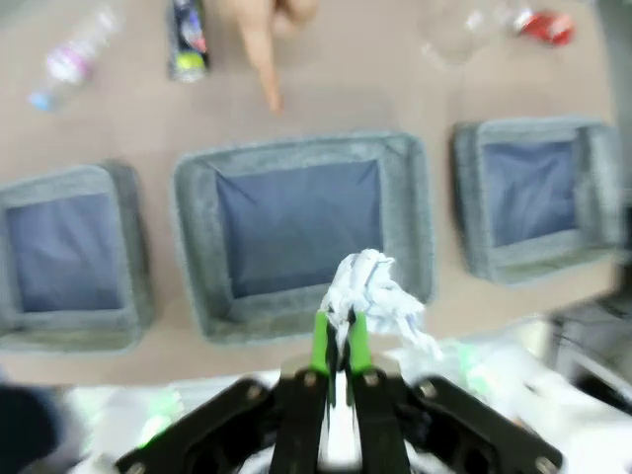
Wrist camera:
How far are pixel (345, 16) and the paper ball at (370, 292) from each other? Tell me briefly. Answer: Pixel (345, 16) and the paper ball at (370, 292) are 418 millimetres apart.
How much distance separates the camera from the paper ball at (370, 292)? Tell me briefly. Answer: The paper ball at (370, 292) sits 155 millimetres from the camera.
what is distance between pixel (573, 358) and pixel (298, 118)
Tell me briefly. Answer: The distance from pixel (573, 358) to pixel (298, 118) is 2179 millimetres.
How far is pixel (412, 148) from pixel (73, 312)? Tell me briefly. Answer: The Euclidean distance from pixel (412, 148) to pixel (73, 312) measures 507 millimetres.
